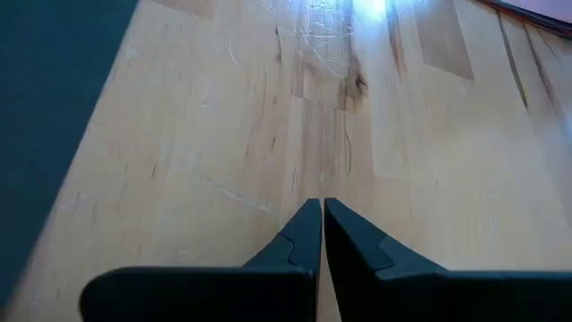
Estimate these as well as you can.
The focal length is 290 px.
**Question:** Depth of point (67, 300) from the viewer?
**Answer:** Somewhere near 0.08 m.

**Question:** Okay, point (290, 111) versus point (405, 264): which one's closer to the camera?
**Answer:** Point (405, 264), I think.

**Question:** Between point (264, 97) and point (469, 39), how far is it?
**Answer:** They're about 0.18 m apart.

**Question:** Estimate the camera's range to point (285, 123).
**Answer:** The depth is 0.13 m.

